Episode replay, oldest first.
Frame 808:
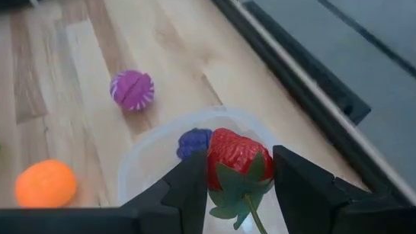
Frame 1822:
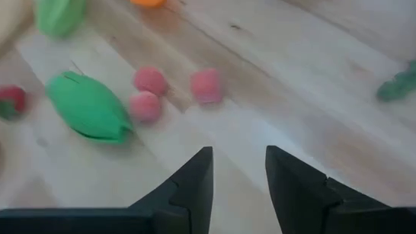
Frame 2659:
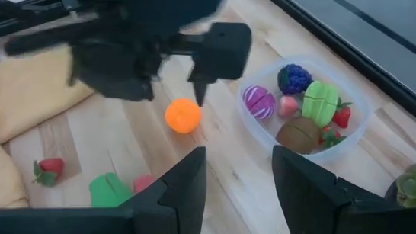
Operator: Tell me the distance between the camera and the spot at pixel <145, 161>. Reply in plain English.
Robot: Seen from the camera, the spot at pixel <145, 161> lies at a depth of 37.1 centimeters.
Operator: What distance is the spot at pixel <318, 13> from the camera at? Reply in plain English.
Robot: The distance from the camera to the spot at pixel <318, 13> comes out to 191.5 centimeters.
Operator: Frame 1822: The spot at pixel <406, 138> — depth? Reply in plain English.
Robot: The distance from the camera to the spot at pixel <406, 138> is 17.5 centimeters.
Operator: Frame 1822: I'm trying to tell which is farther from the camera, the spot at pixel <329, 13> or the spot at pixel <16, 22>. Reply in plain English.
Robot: Between the spot at pixel <16, 22> and the spot at pixel <329, 13>, the one that lies farther from the camera is the spot at pixel <16, 22>.
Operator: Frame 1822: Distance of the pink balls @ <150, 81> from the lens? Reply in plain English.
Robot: The range from the camera to the pink balls @ <150, 81> is 22.9 centimeters.
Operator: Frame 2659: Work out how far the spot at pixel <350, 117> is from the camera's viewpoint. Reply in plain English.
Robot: The spot at pixel <350, 117> sits 36.6 centimeters from the camera.
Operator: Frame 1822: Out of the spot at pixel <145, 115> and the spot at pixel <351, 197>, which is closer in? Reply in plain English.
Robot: Weighing the spot at pixel <145, 115> against the spot at pixel <351, 197> for camera distance, the nearer is the spot at pixel <351, 197>.
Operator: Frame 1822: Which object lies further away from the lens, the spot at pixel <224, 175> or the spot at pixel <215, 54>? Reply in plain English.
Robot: For the spot at pixel <224, 175> versus the spot at pixel <215, 54>, the deeper object is the spot at pixel <215, 54>.
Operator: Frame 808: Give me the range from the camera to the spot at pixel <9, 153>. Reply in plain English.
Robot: Measured from the camera, the spot at pixel <9, 153> is 31.4 centimeters away.
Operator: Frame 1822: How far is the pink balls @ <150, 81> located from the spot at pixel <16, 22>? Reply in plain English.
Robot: The direct distance between the pink balls @ <150, 81> and the spot at pixel <16, 22> works out to 24.9 centimeters.
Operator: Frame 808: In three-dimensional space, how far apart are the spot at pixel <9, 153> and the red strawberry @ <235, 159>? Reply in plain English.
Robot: The red strawberry @ <235, 159> lies at a distance from the spot at pixel <9, 153> of about 33.6 centimeters.
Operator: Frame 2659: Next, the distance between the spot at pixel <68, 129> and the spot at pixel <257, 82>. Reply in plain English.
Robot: A string stretched from the spot at pixel <68, 129> to the spot at pixel <257, 82> would measure 31.4 centimeters.
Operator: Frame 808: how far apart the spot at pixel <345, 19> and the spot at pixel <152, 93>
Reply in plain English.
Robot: The straight-line distance between the spot at pixel <345, 19> and the spot at pixel <152, 93> is 197.8 centimeters.
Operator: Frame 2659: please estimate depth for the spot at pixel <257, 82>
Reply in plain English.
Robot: The distance from the camera to the spot at pixel <257, 82> is 39.5 centimeters.
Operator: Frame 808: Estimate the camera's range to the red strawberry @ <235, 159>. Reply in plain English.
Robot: From the lens, the red strawberry @ <235, 159> is about 9.9 centimeters away.
